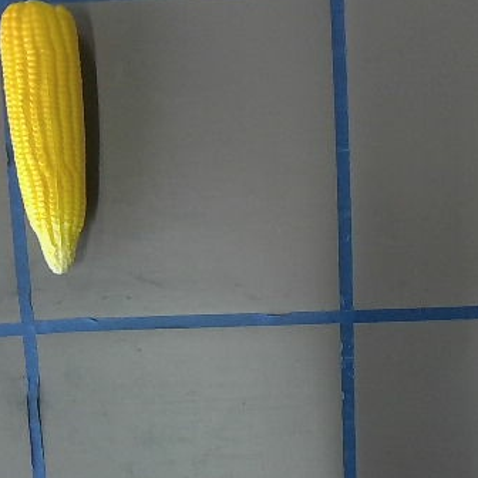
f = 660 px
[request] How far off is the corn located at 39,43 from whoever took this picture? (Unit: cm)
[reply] 43.1
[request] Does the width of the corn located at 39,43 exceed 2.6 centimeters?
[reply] yes
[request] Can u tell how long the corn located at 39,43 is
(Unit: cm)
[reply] 18.1
